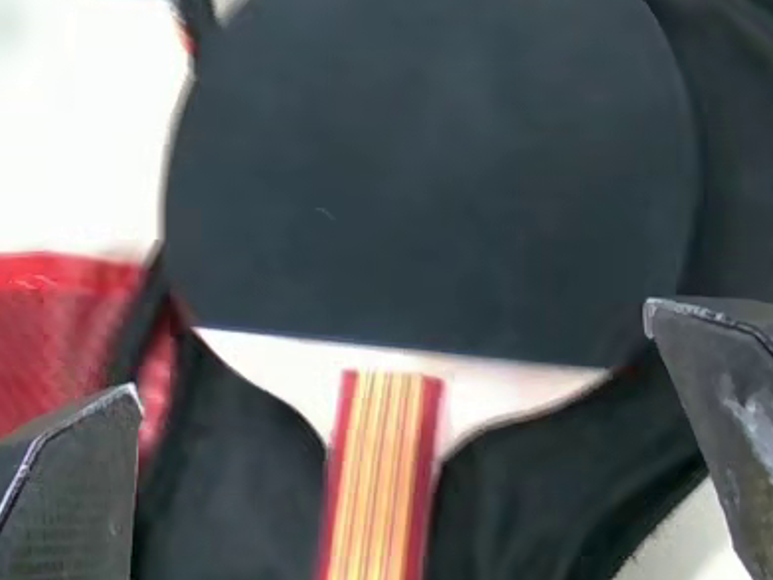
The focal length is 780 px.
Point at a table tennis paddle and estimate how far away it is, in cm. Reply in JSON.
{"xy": [431, 185], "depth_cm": 22.2}
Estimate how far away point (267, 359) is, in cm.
21.3
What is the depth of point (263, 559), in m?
0.195
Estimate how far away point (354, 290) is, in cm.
21.9
